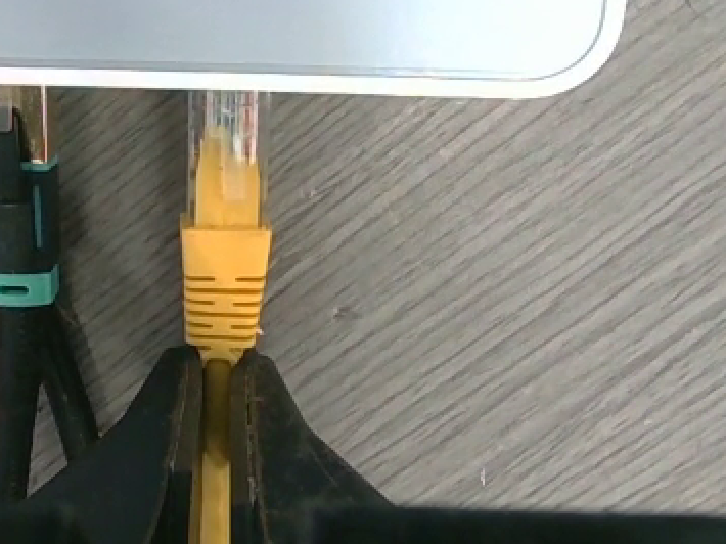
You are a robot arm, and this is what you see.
[INFO] the surface at column 105, row 113-the surface at column 720, row 471 closer to camera: The surface at column 105, row 113
[INFO] viewer distance to the surface at column 688, row 279: 15.5 cm
[INFO] camera-to-surface at column 538, row 64 distance: 11.7 cm
[INFO] distance from camera to the surface at column 168, row 534: 8.6 cm
[INFO] distance camera to the surface at column 365, row 225: 14.5 cm
